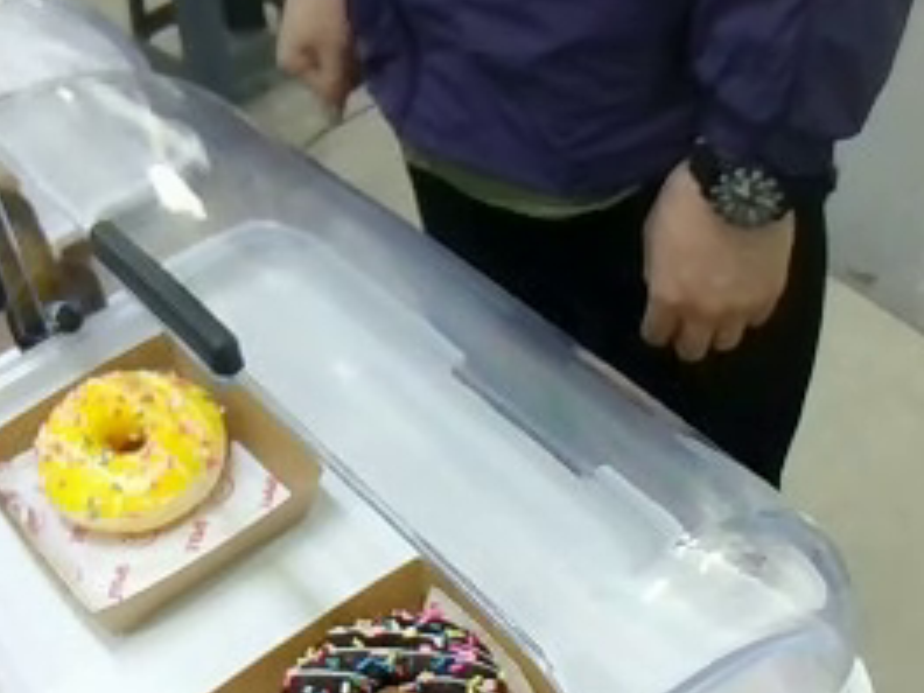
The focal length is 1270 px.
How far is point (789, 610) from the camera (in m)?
0.371
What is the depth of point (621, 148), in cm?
74.1
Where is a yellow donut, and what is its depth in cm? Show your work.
Pixel: (131, 449)
Edges: (36, 453), (225, 453)
Apparent size = 225 - 36 = 189 px
Real size ≈ 9.4 cm
Distance from the camera = focal length · real size / apparent size = 1270 · 9.4 / 189 = 63.2 cm
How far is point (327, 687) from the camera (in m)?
0.497
